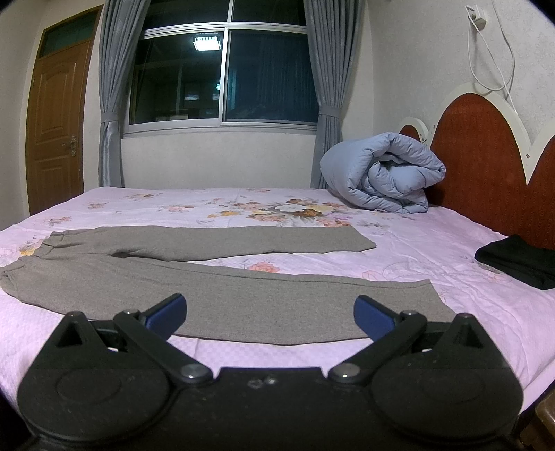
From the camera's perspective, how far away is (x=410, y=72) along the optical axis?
1199 mm

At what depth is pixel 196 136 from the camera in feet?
5.721

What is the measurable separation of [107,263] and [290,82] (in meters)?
1.899

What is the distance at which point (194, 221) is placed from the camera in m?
0.744

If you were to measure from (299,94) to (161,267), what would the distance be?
1843 millimetres

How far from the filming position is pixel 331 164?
1.202 m

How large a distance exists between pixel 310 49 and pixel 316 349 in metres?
2.053

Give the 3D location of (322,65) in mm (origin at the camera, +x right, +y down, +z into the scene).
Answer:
(345, -1301, 1575)

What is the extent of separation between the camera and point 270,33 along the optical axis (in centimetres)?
157.8

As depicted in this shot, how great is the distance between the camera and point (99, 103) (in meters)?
1.516

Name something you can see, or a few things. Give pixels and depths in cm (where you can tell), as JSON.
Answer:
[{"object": "black garment", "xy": [517, 260]}, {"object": "headboard", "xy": [485, 167], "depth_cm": 73.6}]

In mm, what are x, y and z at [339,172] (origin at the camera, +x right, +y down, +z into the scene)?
(269, -288, 1054)

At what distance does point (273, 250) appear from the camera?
0.548 meters

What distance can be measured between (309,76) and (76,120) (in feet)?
6.573

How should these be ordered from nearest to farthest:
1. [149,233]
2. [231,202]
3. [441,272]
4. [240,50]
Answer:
[441,272]
[149,233]
[231,202]
[240,50]

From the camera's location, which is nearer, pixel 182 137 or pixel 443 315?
pixel 443 315

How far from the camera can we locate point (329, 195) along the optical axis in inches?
52.16

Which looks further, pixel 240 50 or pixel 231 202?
pixel 240 50
